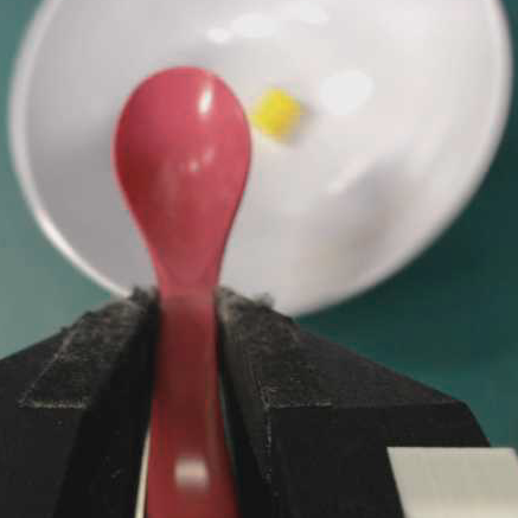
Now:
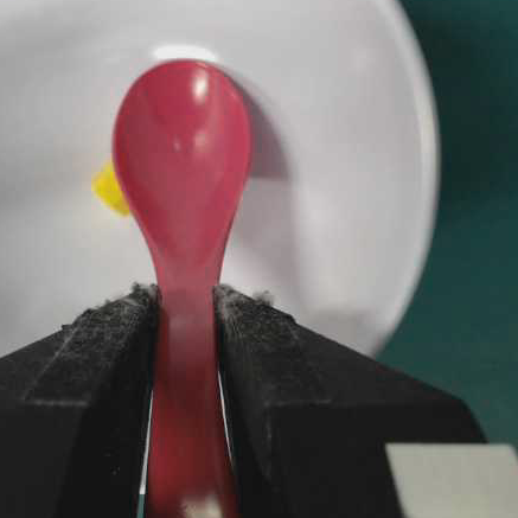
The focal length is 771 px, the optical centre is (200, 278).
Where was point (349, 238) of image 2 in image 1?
[436, 115]
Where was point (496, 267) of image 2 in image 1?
out of view
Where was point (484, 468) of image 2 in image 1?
on the gripper
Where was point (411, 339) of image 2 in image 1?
[502, 228]
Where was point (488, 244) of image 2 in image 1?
out of view
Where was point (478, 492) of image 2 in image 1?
on the gripper
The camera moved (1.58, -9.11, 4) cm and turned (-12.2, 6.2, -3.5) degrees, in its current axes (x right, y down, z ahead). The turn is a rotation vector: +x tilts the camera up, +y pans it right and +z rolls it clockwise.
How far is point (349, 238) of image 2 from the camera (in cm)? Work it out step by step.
Same point in image 1: (436, 115)
Lens distortion: small
Without the rotation = (436, 115) rotated by (12.2, -6.2, 3.5) degrees = (375, -47)
Parallax in y = -47 − 238 = -285 px
Pixels from centre = -47 − 278 = -325 px
Depth = (focal length × move down − pixels from centre × move ahead) ÷ parallax = (771 × (-9.11) − (-325) × 4) ÷ (-285) = (-7023.81 − (-1300)) ÷ (-285) = -5723.81 ÷ (-285) = 20.1 cm
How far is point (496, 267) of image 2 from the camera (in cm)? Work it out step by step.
Same point in image 1: out of view, so can't triangulate
Estimated depth ≈ 23.7 cm
